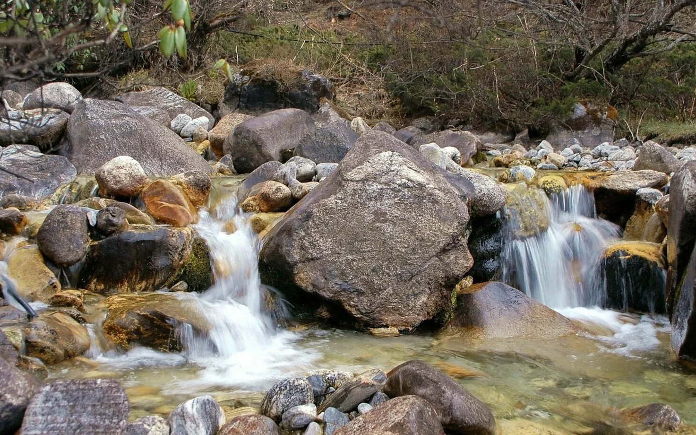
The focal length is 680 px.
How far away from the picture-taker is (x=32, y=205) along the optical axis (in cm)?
695

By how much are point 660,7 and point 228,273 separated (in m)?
6.04

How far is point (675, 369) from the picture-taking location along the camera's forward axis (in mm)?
4580

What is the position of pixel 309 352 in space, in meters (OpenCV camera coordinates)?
(-0.28, 0.97, 4.88)

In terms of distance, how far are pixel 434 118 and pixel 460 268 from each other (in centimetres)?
783

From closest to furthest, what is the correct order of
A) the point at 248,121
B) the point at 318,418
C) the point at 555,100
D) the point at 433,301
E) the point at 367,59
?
the point at 318,418 → the point at 433,301 → the point at 248,121 → the point at 555,100 → the point at 367,59

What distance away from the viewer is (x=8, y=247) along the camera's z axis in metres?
5.70

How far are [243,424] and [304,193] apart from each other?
4066mm

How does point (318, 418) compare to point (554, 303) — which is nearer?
point (318, 418)

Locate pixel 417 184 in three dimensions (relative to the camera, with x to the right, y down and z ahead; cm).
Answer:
(55, -26, 539)

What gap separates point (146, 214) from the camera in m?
6.48

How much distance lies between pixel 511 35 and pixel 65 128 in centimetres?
745

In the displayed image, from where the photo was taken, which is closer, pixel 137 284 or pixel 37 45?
pixel 37 45

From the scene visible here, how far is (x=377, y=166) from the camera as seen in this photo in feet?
17.8

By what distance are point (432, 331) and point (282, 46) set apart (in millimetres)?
10061

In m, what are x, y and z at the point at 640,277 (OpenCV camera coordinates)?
(2.63, 0.54, 6.20)

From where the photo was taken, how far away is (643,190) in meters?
7.30

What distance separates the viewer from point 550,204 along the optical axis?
753 cm

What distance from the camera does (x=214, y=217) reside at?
7212mm

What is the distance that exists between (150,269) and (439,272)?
2.35m

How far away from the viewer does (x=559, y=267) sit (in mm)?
6746

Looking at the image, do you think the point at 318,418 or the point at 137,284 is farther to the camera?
the point at 137,284

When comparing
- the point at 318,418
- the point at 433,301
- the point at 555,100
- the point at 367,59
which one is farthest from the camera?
the point at 367,59
